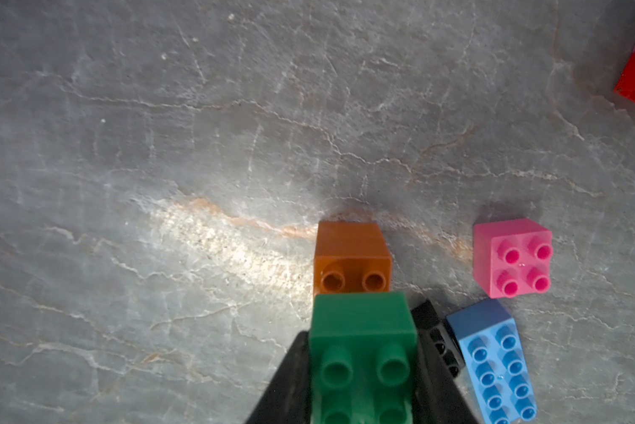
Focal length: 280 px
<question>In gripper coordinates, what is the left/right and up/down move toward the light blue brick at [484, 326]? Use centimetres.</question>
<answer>Move the gripper 6.7 cm to the right and 4.2 cm down.</answer>
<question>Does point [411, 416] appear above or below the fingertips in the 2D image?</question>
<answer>Point [411, 416] appears below the fingertips in the 2D image.</answer>
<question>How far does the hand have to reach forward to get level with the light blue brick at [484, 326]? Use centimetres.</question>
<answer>Approx. 4.4 cm.</answer>
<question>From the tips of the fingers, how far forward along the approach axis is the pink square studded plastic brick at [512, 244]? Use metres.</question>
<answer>About 0.052 m along the axis.</answer>
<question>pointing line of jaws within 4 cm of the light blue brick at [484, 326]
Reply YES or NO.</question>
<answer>NO</answer>
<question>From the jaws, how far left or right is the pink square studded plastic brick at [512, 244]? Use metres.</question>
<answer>Should be 0.075 m to the right.</answer>
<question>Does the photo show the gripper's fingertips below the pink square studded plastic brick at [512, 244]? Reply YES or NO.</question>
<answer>YES.</answer>
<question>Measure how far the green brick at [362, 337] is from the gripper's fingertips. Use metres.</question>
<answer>I estimate 0.019 m.</answer>
